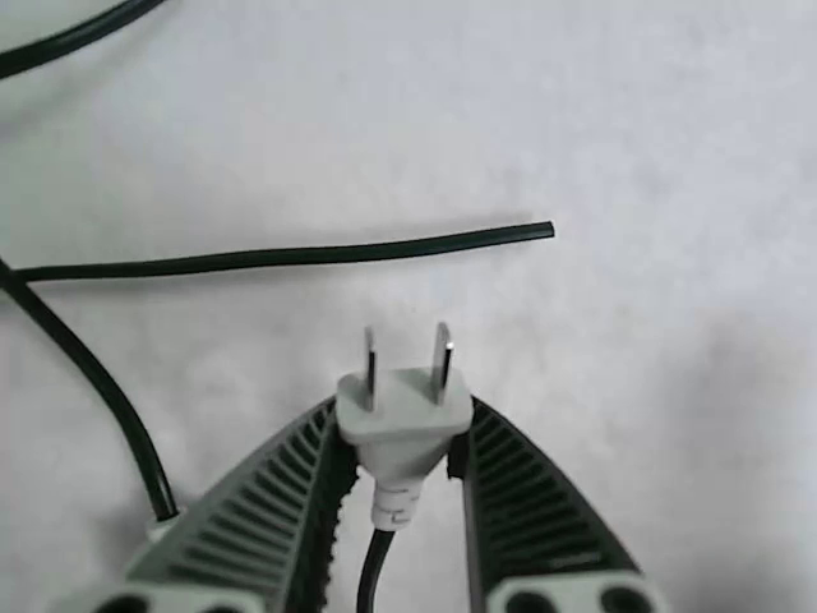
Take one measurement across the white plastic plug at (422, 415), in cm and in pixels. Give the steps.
True span ≈ 2.7 cm
Endpoints: (348, 441), (471, 399)
Apparent span = √((471 − 348)² + (441 − 399)²) = 130 px
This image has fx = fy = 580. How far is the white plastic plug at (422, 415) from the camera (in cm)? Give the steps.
Distance from the camera = focal length × true span / apparent span = 580 × 2.7 / 130 = 12.0 cm
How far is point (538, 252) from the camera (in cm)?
18.1
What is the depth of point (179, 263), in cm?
16.5
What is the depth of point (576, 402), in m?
0.19
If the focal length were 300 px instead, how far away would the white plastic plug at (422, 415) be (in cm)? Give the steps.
Distance from the camera = focal length × true span / apparent span = 300 × 2.7 / 130 = 6.2 cm
